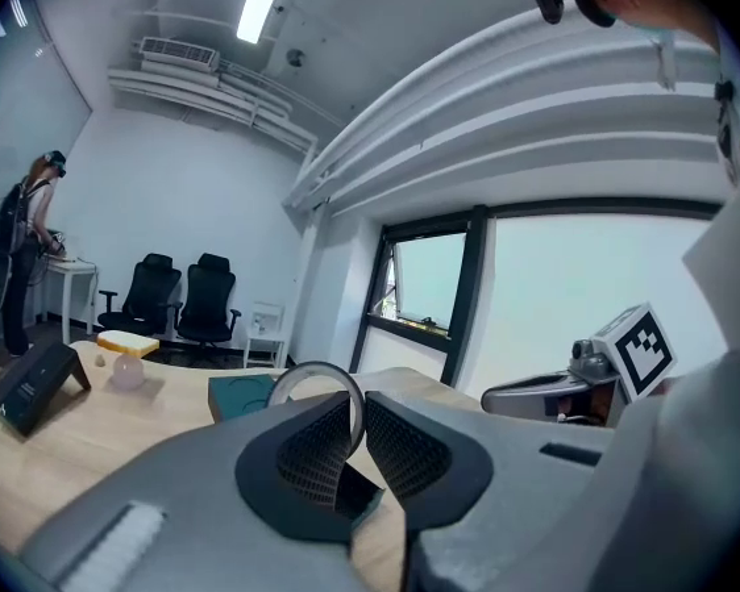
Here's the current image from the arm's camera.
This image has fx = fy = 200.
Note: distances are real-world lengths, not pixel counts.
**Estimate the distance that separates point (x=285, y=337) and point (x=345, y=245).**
Around 120.4 centimeters.

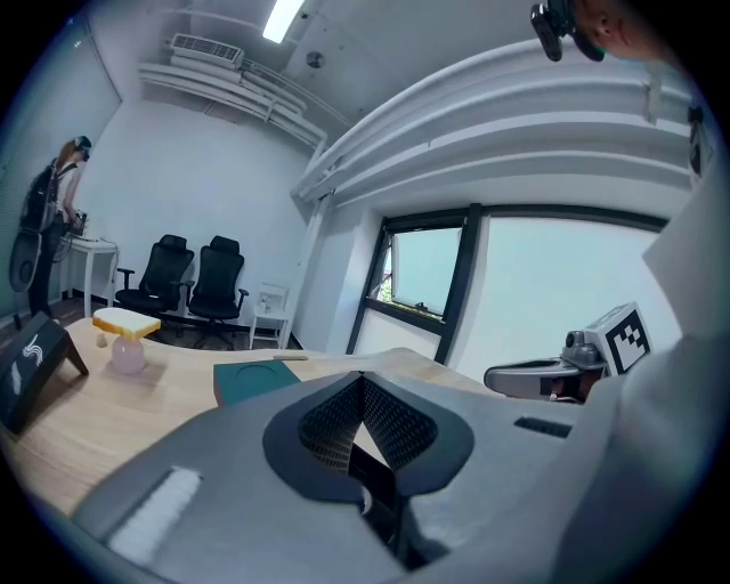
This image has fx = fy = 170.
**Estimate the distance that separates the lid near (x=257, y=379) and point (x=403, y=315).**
Around 124.2 centimeters.

